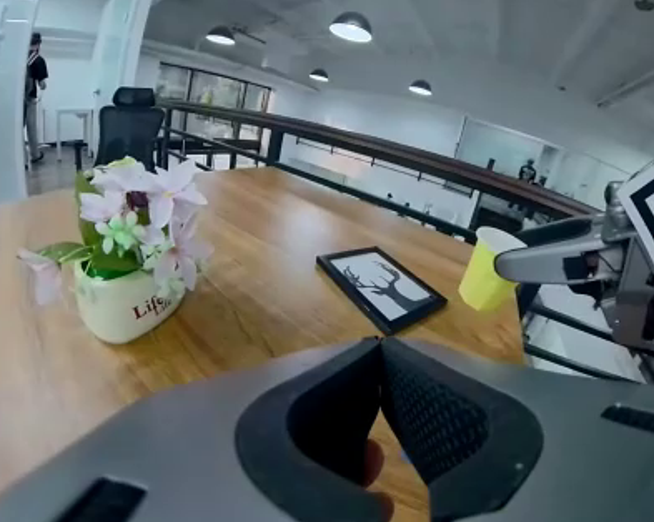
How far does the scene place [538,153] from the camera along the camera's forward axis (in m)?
3.69

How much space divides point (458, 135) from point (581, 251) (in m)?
5.57

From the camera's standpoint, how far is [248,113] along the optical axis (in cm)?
119.5

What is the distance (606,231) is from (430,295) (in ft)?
1.05

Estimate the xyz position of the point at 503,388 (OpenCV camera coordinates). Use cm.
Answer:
(4.8, 3.8, 5.8)

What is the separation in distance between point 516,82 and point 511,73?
0.20m

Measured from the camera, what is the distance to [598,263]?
12.5 centimetres

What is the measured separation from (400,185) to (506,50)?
3468mm

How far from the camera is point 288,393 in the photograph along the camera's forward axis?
7.1 centimetres

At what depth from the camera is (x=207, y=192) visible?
26.52 inches

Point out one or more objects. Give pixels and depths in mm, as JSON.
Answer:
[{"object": "yellow cup", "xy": [486, 271], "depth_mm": 216}]

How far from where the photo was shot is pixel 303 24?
377.1 cm

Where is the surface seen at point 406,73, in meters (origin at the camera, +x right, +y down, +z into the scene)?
(1.623, -4.079, 4.356)

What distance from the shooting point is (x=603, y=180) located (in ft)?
10.04

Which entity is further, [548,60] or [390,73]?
[390,73]

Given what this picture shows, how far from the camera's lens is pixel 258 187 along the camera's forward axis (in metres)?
0.79

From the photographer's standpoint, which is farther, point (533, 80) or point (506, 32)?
point (533, 80)

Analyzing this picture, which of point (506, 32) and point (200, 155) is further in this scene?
point (200, 155)
